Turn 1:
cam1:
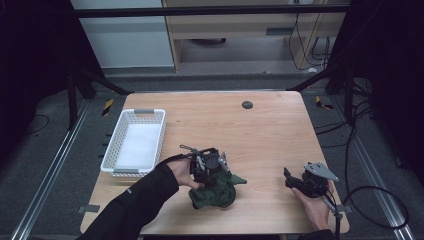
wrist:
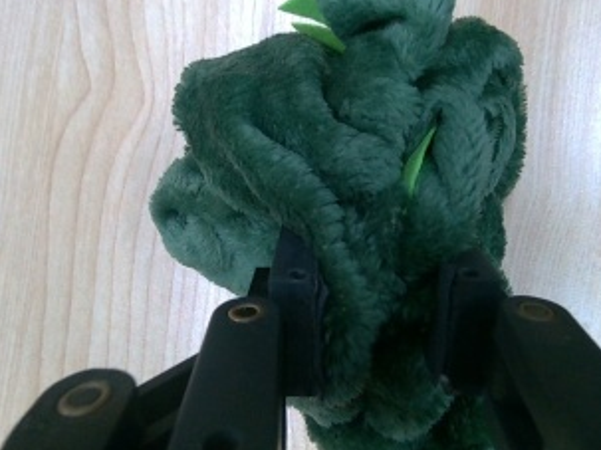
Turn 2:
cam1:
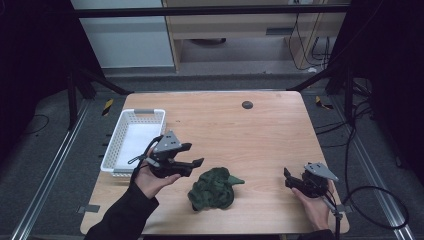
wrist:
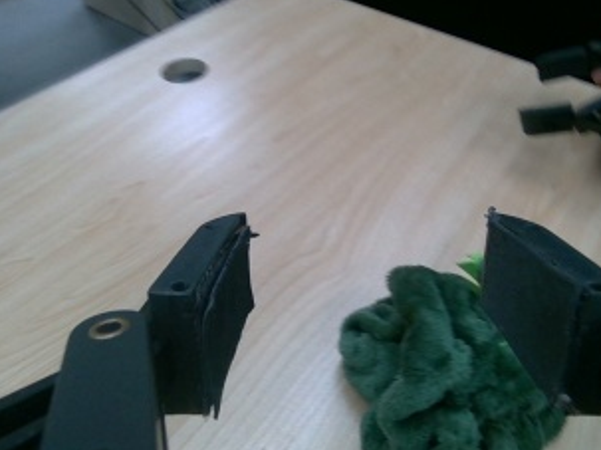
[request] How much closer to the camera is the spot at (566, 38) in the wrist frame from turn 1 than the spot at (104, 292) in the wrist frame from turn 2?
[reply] 12.7 centimeters.
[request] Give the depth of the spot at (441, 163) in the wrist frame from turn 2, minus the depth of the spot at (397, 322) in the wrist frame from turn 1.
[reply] 28.9 centimeters.
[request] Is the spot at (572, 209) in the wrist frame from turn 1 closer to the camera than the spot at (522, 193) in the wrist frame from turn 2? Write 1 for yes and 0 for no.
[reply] 1
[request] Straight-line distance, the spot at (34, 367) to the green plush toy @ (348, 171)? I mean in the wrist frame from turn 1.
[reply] Around 19.2 centimeters.
